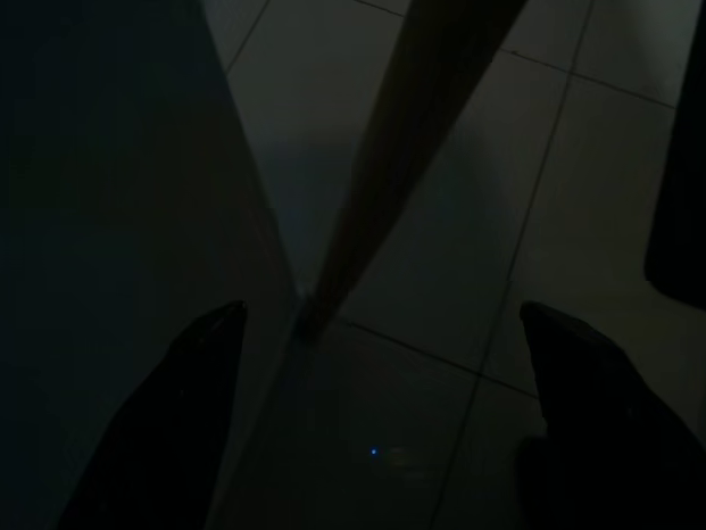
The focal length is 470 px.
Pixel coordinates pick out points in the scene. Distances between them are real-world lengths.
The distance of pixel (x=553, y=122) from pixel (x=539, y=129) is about 3.0 cm.
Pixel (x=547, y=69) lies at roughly 86.2 cm from the camera.
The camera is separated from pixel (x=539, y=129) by 83.0 cm.
